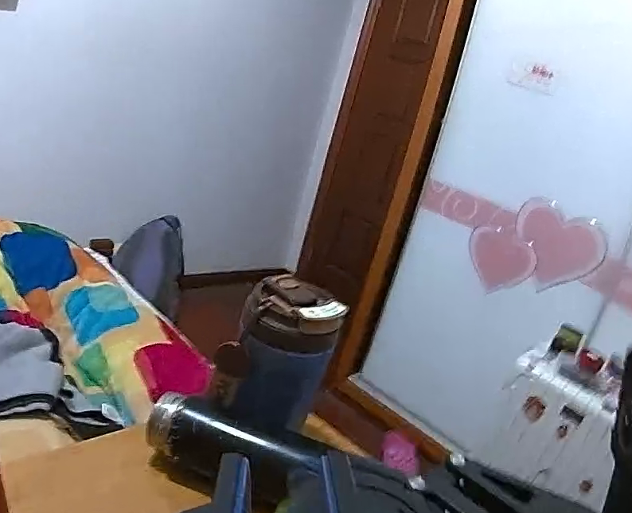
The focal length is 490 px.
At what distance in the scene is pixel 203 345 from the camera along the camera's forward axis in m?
1.976

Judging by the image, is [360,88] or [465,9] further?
[360,88]

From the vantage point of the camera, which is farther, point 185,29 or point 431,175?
point 185,29

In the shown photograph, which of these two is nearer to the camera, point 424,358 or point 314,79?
point 424,358

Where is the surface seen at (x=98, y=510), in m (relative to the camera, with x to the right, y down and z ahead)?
(-0.167, 0.188, 0.309)

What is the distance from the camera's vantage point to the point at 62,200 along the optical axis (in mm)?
1799

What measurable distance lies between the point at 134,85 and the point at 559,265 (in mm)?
1705

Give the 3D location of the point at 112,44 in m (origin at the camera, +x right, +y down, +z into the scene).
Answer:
(-0.776, -0.879, 1.702)

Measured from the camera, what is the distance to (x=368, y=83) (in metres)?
2.560

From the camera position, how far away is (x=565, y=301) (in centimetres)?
131.2

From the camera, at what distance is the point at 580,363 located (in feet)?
2.984

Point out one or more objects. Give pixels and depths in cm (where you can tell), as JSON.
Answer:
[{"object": "black flask", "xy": [220, 444]}, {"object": "wooden counter", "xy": [64, 483], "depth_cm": 32.4}]

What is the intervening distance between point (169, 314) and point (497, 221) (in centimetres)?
133.6

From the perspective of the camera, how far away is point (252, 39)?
7.143 feet

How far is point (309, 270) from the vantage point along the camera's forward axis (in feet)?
9.378

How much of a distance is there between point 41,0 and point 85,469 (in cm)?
176.1

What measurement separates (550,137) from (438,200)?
1.453 ft

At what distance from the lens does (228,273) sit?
2626 millimetres
